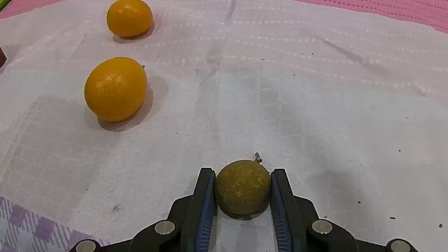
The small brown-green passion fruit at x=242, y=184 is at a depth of 0.10 m.
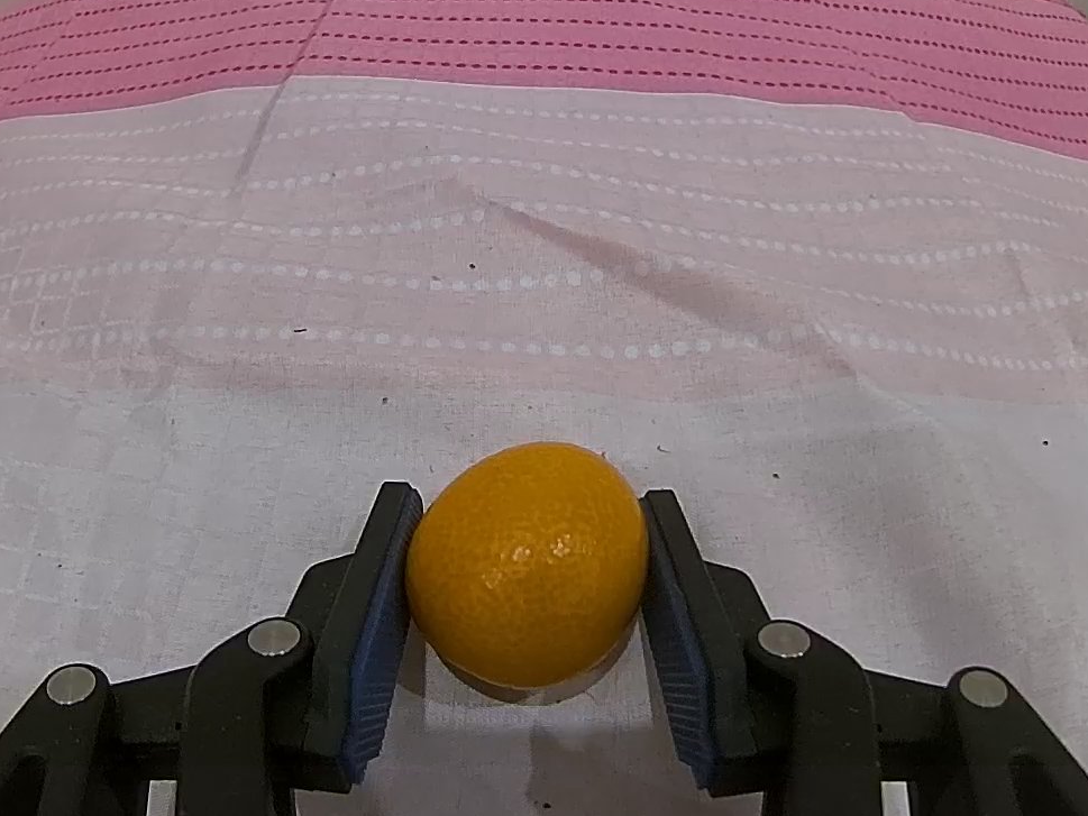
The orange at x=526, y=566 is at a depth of 0.10 m.
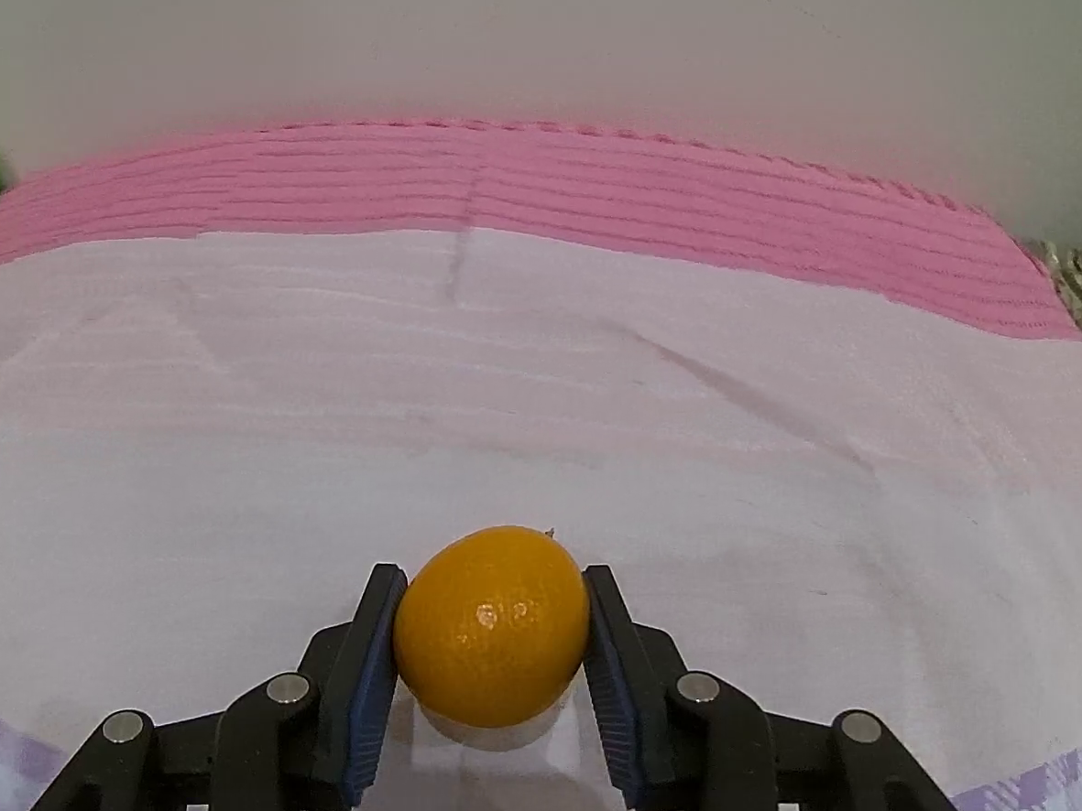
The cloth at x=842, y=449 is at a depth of 0.18 m.
